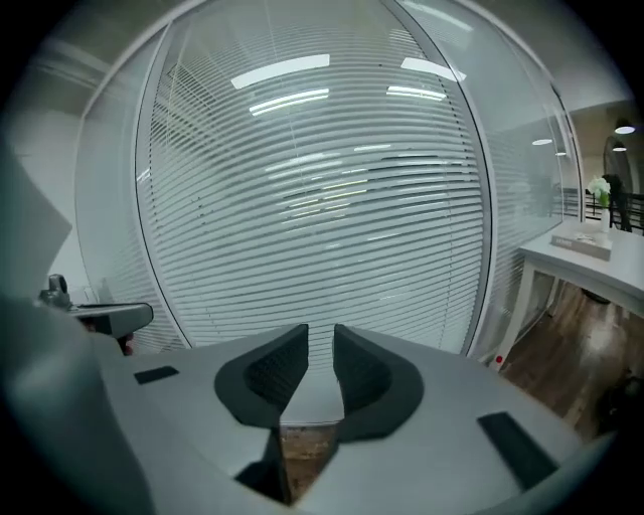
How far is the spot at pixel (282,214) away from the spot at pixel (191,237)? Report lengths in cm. It comes to 23.6 centimeters.
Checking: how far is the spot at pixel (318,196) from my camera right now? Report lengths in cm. Maybe 27.9 centimeters.
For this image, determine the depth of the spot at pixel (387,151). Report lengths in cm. Depth: 25.4 centimeters.
